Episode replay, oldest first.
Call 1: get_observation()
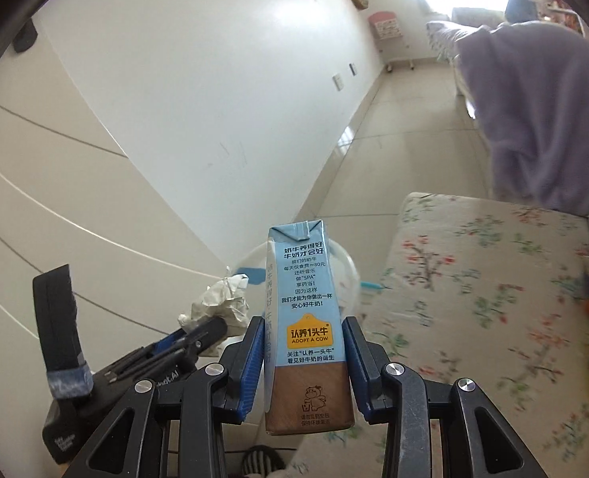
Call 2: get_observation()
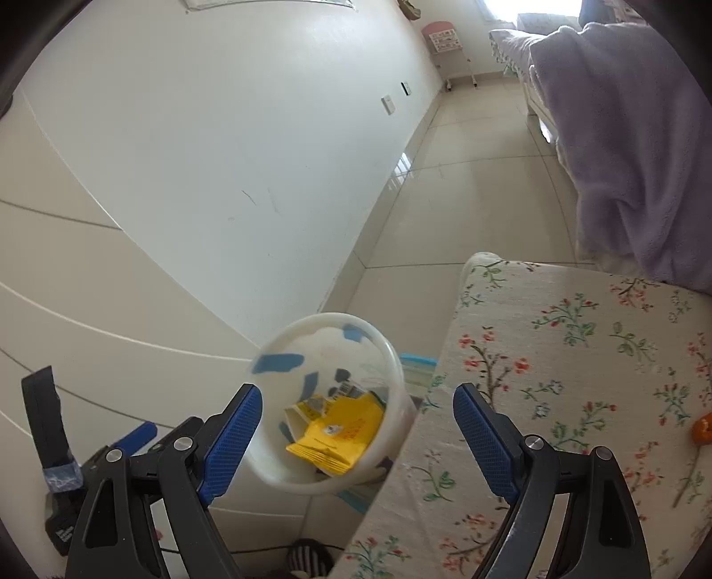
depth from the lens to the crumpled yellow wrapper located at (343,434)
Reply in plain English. It's 0.232 m away.
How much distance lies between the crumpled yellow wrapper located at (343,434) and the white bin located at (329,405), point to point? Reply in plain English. 0.056 m
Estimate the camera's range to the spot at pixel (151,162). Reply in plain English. That's 0.307 m.
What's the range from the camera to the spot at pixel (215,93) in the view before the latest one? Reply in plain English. Somewhere near 0.517 m.
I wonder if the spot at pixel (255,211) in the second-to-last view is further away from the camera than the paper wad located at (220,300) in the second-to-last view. Yep
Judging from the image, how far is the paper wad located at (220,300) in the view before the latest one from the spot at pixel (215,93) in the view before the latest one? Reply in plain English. roughly 0.547 m
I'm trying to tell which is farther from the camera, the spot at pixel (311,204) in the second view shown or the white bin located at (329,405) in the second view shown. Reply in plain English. The more distant is the spot at pixel (311,204) in the second view shown.
